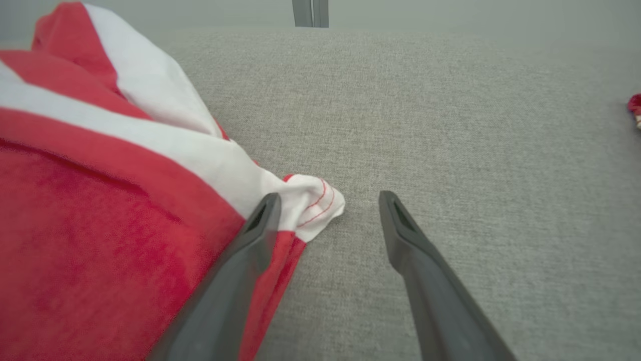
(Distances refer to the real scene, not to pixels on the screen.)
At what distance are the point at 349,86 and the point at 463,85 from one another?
8.4 cm

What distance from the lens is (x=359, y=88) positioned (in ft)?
0.580

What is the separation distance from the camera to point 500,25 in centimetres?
46.1

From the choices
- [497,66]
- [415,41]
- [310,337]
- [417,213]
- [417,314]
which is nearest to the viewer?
[417,314]

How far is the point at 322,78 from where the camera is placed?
0.611ft

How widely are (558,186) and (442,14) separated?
48.3 cm

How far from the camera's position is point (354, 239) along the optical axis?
0.113 metres

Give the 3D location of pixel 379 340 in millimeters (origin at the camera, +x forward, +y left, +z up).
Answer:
(92, -22, -61)

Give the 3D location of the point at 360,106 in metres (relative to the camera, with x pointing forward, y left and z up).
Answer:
(0.165, -0.027, 0.049)

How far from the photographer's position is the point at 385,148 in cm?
14.3

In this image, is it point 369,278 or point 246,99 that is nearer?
point 369,278

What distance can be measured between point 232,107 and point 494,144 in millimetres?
167

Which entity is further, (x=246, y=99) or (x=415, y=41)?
(x=415, y=41)

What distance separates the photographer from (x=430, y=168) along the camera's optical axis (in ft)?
0.440

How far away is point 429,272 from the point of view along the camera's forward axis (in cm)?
6.9

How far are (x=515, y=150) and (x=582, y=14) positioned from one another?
21.25 inches

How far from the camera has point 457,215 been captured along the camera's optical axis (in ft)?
0.387

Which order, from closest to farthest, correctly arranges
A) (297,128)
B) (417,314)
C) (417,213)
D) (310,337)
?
(417,314) < (310,337) < (417,213) < (297,128)

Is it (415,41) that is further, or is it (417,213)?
(415,41)

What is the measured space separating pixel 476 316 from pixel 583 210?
0.113 meters

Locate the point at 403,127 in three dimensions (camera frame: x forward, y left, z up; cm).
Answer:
(15.3, -5.1, 3.2)

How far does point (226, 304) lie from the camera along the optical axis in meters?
0.062

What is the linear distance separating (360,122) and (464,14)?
0.483 meters
